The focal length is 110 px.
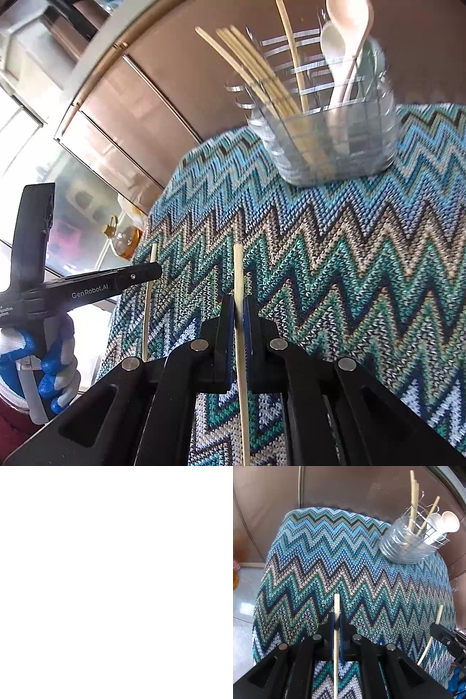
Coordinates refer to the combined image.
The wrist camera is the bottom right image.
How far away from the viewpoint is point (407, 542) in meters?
0.180

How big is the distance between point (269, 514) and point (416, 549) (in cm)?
44.1

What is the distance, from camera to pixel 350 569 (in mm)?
199

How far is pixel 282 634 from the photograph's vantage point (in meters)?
0.127

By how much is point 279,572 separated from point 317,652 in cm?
14.2

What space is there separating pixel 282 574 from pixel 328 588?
8.0 centimetres

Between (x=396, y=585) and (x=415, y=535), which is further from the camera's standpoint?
(x=396, y=585)

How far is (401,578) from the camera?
23.0cm

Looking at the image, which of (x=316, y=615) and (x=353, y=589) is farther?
(x=353, y=589)

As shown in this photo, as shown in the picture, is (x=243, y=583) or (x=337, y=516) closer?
(x=337, y=516)

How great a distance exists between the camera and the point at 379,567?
22.2 centimetres

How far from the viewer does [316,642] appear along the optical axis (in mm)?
71

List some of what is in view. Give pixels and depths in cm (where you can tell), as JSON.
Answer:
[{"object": "wire utensil holder", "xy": [410, 545]}, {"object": "zigzag cloth", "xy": [321, 559], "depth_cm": 19.0}, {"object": "wooden chopstick", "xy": [337, 604], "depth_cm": 12.4}]

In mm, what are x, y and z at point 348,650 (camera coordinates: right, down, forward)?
(1, 50, 70)

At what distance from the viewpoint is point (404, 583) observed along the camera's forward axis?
0.227m

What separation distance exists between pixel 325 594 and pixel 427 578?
0.285m

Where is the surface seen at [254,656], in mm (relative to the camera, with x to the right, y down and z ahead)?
(-145, 116, 93)

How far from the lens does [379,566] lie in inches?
8.80
